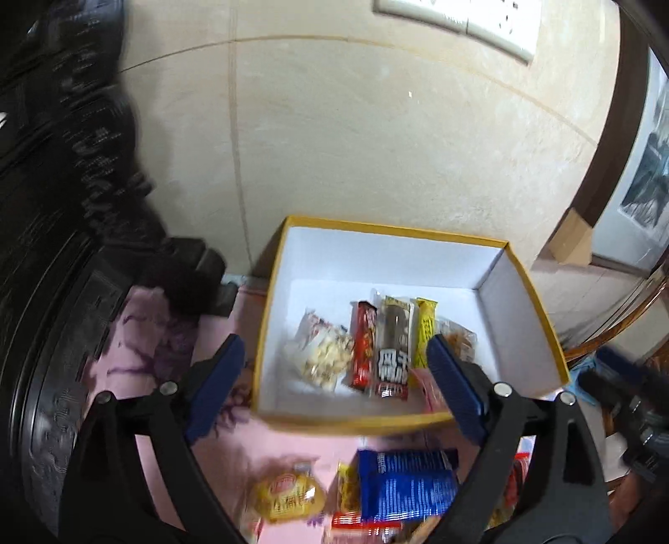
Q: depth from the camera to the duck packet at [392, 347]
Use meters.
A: 0.291 meters.
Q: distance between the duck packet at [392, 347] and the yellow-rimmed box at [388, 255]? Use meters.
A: Best guess: 0.124 meters.
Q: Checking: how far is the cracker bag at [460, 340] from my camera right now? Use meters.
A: Close to 0.303 meters.
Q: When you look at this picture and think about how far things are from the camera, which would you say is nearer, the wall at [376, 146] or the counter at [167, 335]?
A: The wall is the nearer one.
